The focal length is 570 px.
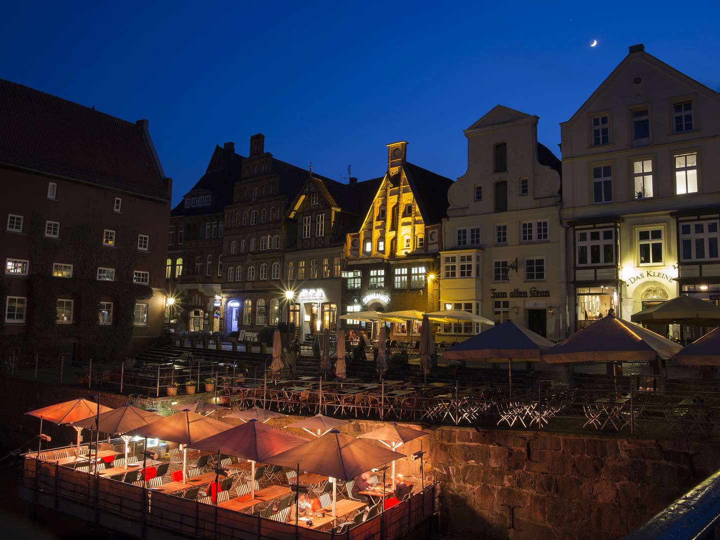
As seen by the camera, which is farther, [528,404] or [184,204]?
[184,204]

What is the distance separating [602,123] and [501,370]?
14.4 meters

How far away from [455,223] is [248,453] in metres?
22.0

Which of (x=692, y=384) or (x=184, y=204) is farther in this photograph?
(x=184, y=204)

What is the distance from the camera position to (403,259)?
115 feet

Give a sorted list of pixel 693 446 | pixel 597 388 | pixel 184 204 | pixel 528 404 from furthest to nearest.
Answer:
pixel 184 204, pixel 597 388, pixel 528 404, pixel 693 446

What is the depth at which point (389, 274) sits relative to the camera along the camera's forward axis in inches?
1418

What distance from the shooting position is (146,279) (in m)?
36.4

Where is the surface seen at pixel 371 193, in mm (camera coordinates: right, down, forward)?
(884, -5901, 44462)

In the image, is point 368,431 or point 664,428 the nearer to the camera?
point 664,428

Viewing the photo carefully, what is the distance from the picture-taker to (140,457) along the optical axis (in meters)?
18.4

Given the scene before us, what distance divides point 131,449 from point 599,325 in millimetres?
15135

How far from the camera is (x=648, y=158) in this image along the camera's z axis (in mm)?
26833

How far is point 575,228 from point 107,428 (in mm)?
22223

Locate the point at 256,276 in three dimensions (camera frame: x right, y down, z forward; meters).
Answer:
(-7.86, 0.51, 44.09)

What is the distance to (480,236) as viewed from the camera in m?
31.6

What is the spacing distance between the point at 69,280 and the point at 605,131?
29.4m

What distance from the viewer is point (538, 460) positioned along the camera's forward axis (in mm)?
13756

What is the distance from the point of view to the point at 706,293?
2393 cm

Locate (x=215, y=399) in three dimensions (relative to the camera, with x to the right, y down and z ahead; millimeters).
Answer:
(-5126, 4618, 20611)

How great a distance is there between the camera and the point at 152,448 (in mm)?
19539

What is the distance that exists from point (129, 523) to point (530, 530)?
34.0 feet

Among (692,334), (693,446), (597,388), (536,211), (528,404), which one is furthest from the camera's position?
(536,211)
